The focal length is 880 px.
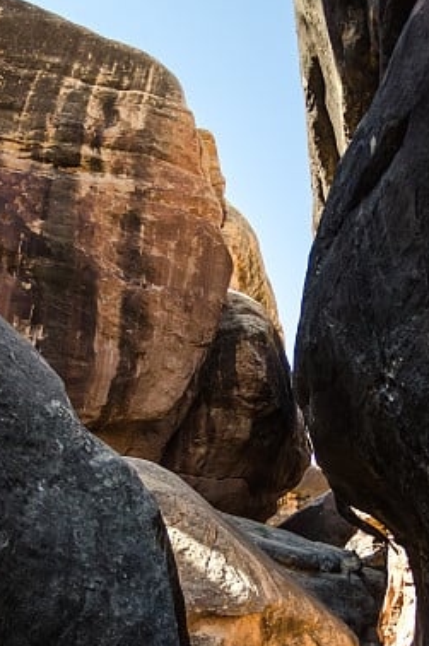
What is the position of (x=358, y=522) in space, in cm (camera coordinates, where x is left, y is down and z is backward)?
(-172, 239, -1031)

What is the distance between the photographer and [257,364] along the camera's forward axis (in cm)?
2110

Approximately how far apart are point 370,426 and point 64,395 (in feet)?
7.40

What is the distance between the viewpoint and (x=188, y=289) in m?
19.5

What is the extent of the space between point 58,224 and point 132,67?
15.8 feet

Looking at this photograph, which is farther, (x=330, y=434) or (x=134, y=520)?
(x=330, y=434)

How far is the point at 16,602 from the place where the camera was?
187 inches

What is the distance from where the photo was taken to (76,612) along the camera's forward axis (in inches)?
200

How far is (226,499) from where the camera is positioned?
20.7 m

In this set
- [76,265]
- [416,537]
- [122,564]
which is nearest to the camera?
[122,564]

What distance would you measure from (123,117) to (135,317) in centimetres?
471

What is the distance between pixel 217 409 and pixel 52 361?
4.40 m

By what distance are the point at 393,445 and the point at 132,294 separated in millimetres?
13019

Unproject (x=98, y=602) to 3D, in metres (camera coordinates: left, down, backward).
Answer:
(0.72, 1.71, -5.25)

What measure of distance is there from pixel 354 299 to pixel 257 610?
23.8 ft

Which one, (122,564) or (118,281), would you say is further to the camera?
(118,281)

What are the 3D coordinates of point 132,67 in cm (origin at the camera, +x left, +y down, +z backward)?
(184, -572, -2143)

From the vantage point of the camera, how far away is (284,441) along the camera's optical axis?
21.7 metres

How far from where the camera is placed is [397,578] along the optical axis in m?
13.3

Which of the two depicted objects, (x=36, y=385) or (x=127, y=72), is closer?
(x=36, y=385)

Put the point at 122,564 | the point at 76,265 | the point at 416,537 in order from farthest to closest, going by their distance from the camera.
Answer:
1. the point at 76,265
2. the point at 416,537
3. the point at 122,564

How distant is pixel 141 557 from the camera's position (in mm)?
5728

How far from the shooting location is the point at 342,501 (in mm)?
8773
